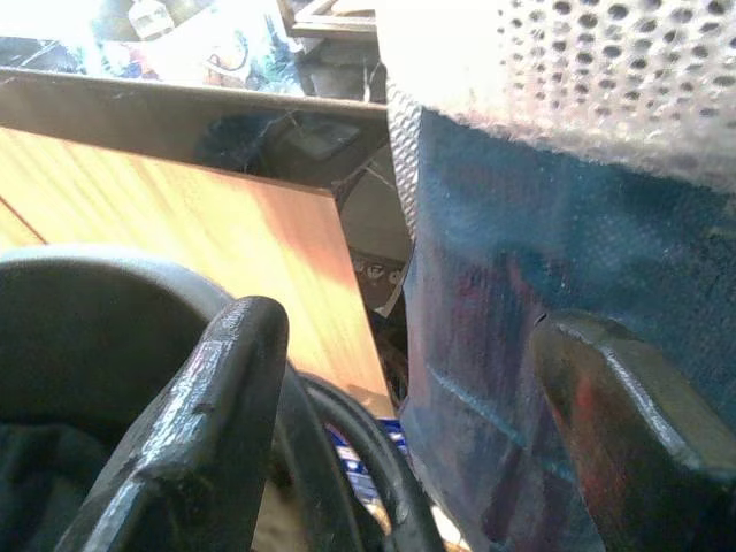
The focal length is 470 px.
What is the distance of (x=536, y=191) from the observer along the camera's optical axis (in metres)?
0.191

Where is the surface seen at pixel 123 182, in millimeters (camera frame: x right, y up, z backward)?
(-354, 140, -669)

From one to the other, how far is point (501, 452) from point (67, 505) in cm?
25.9

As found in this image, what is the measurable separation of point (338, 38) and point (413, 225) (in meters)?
0.168

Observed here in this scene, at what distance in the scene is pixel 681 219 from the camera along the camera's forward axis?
0.160 meters

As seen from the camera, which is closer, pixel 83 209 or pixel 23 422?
pixel 23 422

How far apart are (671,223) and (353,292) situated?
429mm

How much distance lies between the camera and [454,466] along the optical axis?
0.402 m

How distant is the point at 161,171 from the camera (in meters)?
0.586

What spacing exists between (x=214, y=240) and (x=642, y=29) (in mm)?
609

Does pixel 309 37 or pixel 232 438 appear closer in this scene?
pixel 232 438

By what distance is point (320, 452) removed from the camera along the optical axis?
0.368 feet

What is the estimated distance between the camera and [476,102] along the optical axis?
6.81 inches

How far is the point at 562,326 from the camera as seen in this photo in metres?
0.089

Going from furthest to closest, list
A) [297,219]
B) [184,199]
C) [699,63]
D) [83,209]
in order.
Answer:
[83,209], [184,199], [297,219], [699,63]

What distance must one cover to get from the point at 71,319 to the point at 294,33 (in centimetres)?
30.6

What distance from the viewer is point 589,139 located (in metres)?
0.155

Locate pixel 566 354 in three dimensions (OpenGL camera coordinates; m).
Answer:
(0.037, -0.014, -0.087)

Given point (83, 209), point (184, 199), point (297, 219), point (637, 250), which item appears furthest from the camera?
point (83, 209)

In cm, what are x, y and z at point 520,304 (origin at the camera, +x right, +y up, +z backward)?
(7.7, -1.3, -23.8)

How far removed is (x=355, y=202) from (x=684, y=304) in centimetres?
29.7

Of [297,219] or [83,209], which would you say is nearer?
[297,219]

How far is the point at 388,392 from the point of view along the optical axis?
0.761 metres
